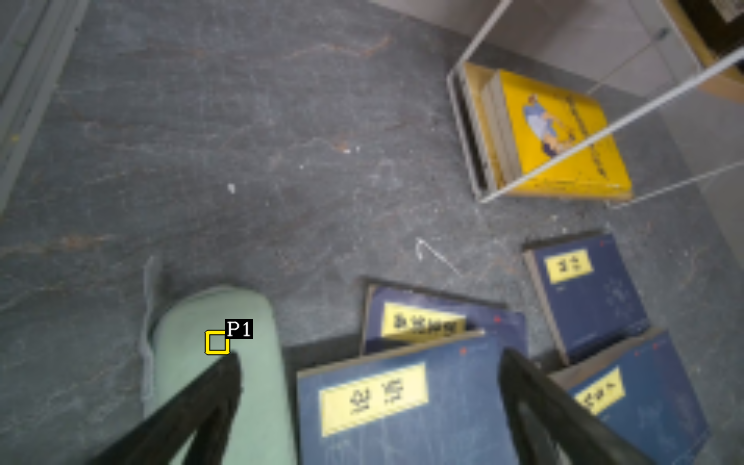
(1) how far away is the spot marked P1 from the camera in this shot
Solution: 17.7 cm
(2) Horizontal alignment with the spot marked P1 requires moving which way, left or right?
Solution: Left
